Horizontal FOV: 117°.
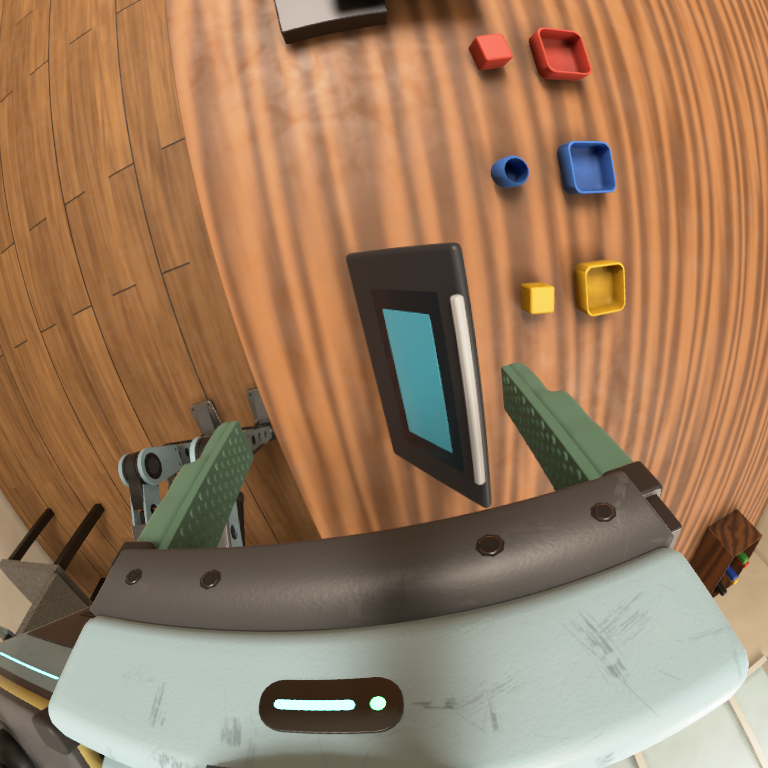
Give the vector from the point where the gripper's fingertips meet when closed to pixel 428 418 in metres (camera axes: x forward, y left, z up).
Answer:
(0.167, -0.044, -0.017)

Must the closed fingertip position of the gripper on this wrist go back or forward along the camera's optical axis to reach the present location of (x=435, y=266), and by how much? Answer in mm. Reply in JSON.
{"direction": "forward", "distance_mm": 83}

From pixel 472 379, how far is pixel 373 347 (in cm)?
12.5

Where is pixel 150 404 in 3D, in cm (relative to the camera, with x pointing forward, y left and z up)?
(118.4, 84.9, -7.5)

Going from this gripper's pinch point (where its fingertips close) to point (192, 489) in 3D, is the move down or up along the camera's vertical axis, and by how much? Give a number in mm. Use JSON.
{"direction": "down", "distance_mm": 22}

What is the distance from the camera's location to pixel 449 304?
0.787ft

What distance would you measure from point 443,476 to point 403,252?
0.665 feet

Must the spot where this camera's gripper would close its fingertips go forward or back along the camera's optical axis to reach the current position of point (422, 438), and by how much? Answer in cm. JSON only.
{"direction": "forward", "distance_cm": 19.1}

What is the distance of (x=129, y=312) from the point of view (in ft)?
3.428

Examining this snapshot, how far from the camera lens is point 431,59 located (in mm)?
266

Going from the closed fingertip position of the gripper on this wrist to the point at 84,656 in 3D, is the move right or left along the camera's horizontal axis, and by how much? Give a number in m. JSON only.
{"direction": "left", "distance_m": 0.048}

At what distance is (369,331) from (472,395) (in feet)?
0.422

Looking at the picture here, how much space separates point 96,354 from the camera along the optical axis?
1.089 meters

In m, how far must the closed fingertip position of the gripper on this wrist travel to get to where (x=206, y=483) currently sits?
0.069

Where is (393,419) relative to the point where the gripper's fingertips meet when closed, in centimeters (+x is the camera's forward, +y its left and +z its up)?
(22.4, -1.5, -2.3)

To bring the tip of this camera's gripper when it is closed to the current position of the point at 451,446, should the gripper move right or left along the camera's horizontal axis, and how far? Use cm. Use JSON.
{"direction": "right", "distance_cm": 6.2}

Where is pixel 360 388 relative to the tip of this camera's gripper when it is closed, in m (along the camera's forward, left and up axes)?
(0.249, 0.019, 0.008)

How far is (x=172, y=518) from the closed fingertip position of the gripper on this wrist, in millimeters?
85

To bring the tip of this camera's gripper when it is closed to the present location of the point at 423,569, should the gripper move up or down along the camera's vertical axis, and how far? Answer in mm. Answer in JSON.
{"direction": "down", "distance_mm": 16}

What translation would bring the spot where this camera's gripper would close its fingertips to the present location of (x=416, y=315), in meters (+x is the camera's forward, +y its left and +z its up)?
(0.122, -0.030, 0.063)
